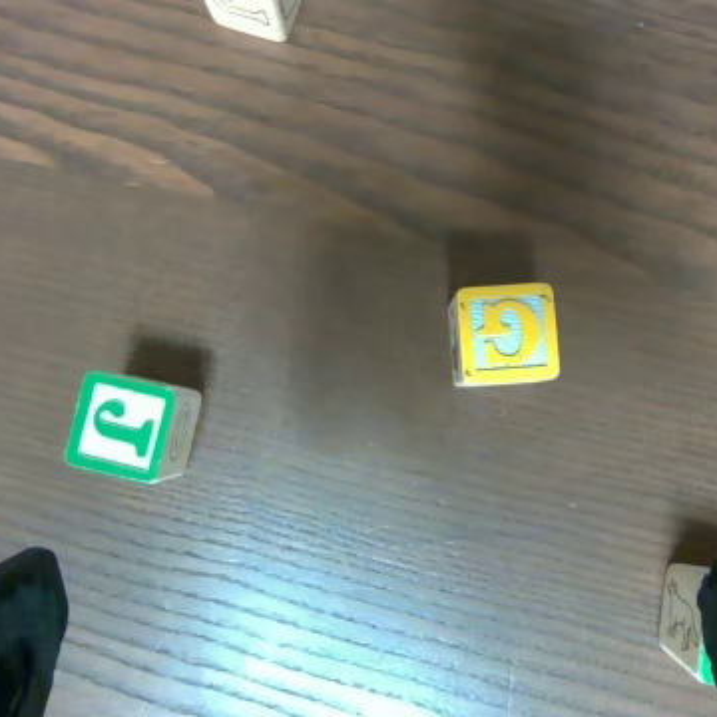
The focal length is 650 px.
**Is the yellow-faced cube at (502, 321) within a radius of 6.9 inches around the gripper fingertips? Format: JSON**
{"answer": true}

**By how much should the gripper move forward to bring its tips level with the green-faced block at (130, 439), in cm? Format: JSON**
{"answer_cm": 9.9}

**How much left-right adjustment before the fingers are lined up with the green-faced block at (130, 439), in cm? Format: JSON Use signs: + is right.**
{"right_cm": -7.6}

